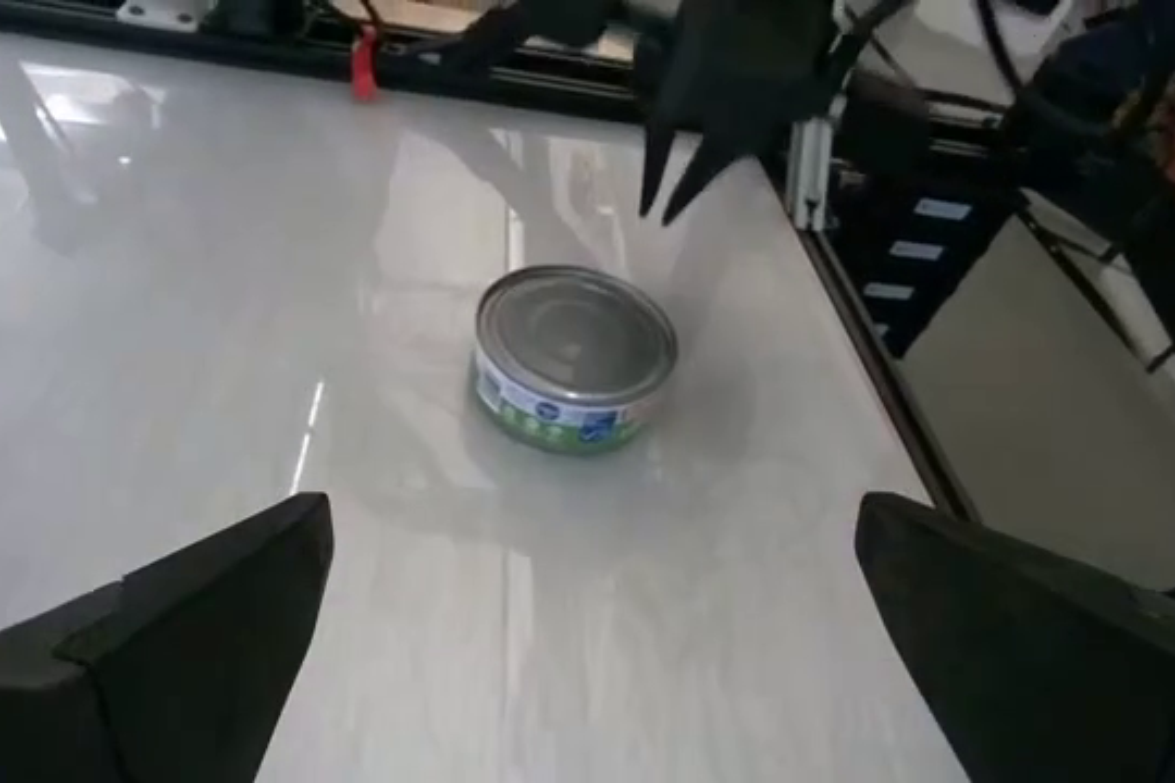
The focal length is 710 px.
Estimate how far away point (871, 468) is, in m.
0.320
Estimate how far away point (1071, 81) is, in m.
0.530
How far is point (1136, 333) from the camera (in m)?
2.017
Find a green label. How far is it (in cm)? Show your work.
Location: (562, 420)
Edges: (477, 389), (624, 441)
Span in pixels = √((624 - 477)² + (441 - 389)²) = 156 px
Actual span ≈ 6.5 cm
Distance from the camera = focal length · actual span / span in pixels = 710 · 6.5 / 156 = 29.6 cm
